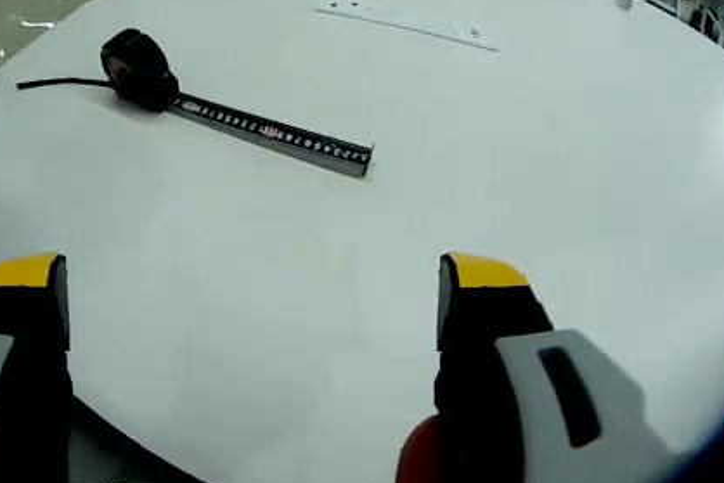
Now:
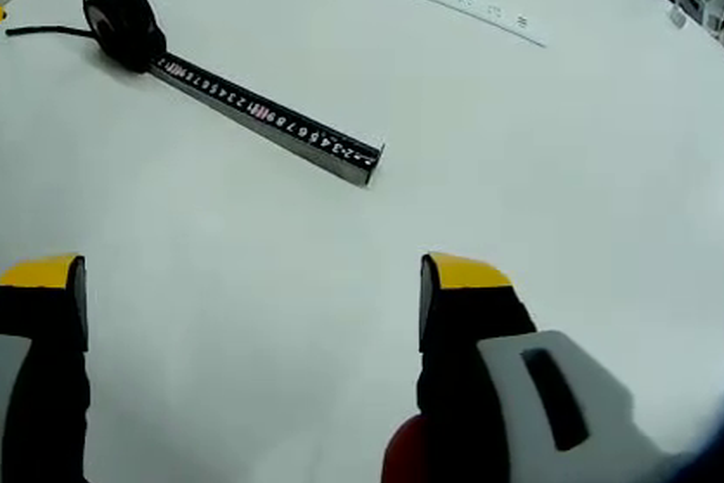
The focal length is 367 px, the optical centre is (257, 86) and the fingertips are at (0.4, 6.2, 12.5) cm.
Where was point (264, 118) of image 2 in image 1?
[274, 137]
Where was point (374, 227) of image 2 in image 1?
[372, 215]
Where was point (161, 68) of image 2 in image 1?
[178, 106]
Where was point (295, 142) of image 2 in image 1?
[302, 152]
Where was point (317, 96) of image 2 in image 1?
[312, 115]
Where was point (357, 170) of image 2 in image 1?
[355, 166]
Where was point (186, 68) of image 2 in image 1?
[200, 104]
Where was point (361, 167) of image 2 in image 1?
[358, 163]
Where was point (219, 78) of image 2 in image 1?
[231, 109]
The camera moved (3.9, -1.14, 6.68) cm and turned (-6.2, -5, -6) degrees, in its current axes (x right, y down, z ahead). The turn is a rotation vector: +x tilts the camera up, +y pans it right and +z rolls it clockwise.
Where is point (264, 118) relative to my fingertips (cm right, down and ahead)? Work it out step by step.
Match in image 1: (274, 137)
Lens distortion: small
Corrected for the turn = (274, 137) rotated by (6.2, 5, 6) degrees = (303, 100)
Disparity in x = 303 − 264 = 39 px
Pixels from centre = 303 − 257 = 46 px
Depth = (focal length × move right − pixels from centre × move ahead) ÷ disparity = (367 × 3.9 − 46 × 6.68) ÷ 39 = (1431.3 − 307.28) ÷ 39 = 1124.02 ÷ 39 = 28.8 cm
Right of the camera = (x − centre x) × depth ÷ focal length = (264 − 257) × 28.8 ÷ 367 = 0.5 cm
Down from the camera = (y − centre y) × depth ÷ focal length = (118 − 86) × 28.8 ÷ 367 = 2.5 cm
Offset = (right, down, depth) − fingertips = (0.5, 2.5, 28.8) − (0.4, 6.2, 12.5) = (0.1, -3.7, 16.3) cm
Between the fingers? no
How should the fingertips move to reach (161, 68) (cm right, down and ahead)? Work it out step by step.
Match in image 1: (178, 106)
Lens distortion: small
Corrected for the turn = (178, 106) rotated by (6.2, 5, 6) degrees = (211, 60)
Disparity in x = 211 − 161 = 50 px
Pixels from centre = 211 − 257 = -46 px
Depth = (focal length × move right − pixels from centre × move ahead) ÷ disparity = (367 × 3.9 − (-46) × 6.68) ÷ 50 = (1431.3 − (-307.28)) ÷ 50 = 1738.58 ÷ 50 = 34.8 cm
Right of the camera ≈ -9.3 cm
Down from the camera ≈ -1.8 cm
Offset = (right, down, depth) − fingertips = (-9.3, -1.8, 34.8) − (0.4, 6.2, 12.5) = (-9.7, -8.0, 22.3) cm
Between the fingers? no
